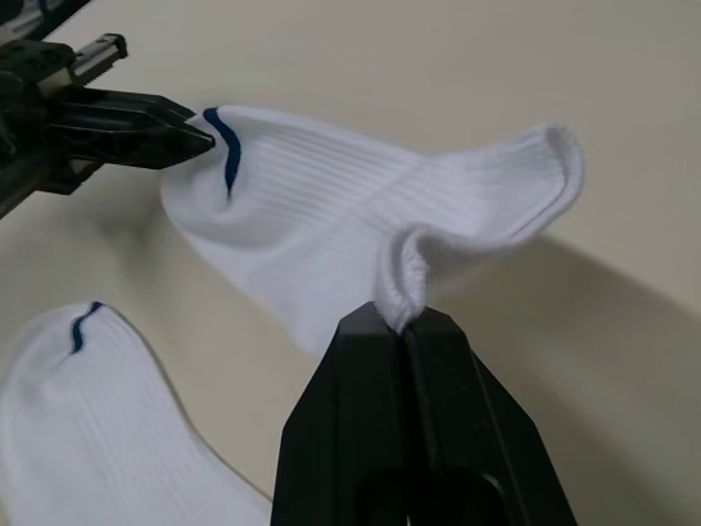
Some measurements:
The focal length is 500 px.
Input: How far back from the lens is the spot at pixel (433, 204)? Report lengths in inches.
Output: 5.2 inches.
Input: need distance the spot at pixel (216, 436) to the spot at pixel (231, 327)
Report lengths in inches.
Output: 1.8 inches.
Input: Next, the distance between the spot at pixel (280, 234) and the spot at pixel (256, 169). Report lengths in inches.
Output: 1.2 inches.
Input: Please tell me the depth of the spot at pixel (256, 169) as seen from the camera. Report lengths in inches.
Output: 8.0 inches.
